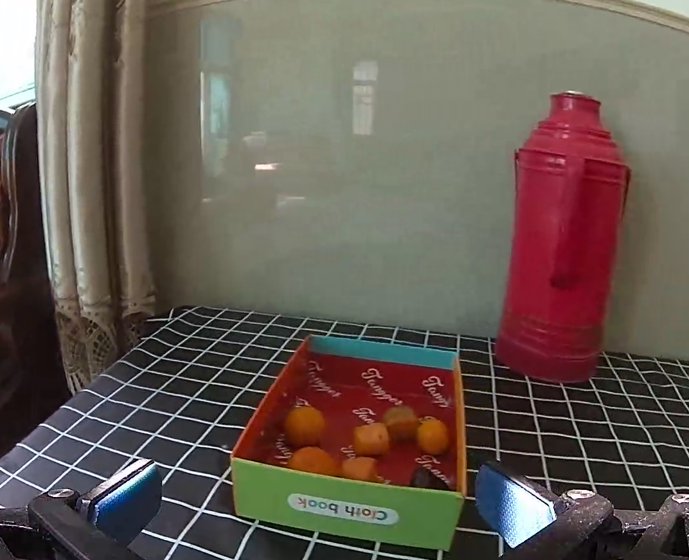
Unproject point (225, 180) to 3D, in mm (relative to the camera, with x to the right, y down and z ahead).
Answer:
(-192, -167, 762)

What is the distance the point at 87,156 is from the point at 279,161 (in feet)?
0.978

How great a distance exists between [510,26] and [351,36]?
0.236 meters

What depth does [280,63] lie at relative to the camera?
69.9 centimetres

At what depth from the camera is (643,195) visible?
619 millimetres

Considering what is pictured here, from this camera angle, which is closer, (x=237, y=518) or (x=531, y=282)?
(x=237, y=518)

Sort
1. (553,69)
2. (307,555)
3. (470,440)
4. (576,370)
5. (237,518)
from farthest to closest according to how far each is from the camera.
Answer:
(553,69)
(576,370)
(470,440)
(237,518)
(307,555)

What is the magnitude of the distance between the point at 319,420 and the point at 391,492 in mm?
138

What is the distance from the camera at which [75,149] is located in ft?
2.054

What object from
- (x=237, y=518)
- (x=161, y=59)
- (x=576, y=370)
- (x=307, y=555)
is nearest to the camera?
(x=307, y=555)

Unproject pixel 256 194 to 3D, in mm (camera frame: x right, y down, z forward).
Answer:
(-140, -139, 756)

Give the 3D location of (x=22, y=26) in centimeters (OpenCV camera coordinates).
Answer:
(-76.1, -66.2, 86.0)

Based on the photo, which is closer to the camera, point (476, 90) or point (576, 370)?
point (576, 370)

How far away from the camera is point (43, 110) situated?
0.638 metres

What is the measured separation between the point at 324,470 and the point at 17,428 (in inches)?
26.14

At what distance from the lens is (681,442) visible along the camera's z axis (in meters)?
0.423

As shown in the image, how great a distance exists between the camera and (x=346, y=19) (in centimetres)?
66.2

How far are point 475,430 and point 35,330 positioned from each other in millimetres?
731

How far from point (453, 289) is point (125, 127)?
56.5 cm

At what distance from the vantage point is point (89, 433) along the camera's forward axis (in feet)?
1.354

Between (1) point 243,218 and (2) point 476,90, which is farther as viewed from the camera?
(1) point 243,218

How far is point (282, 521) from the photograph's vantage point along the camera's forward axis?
317 mm

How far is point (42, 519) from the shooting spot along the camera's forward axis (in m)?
0.069
